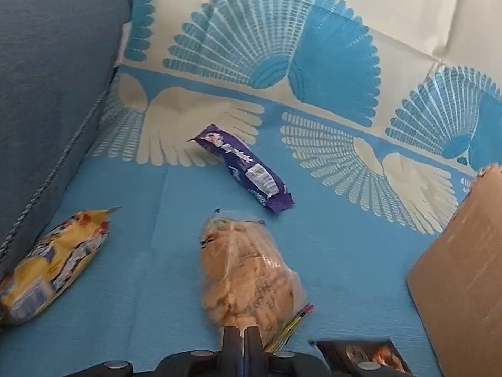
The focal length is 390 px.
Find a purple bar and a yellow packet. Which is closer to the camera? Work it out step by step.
Purple bar: pixel (244, 168), depth ≈ 34.6 cm
Yellow packet: pixel (55, 273), depth ≈ 21.2 cm
Depths: 21.2 < 34.6
Closer: yellow packet
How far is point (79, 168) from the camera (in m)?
0.321
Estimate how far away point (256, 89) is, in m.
0.440
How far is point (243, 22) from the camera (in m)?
0.412
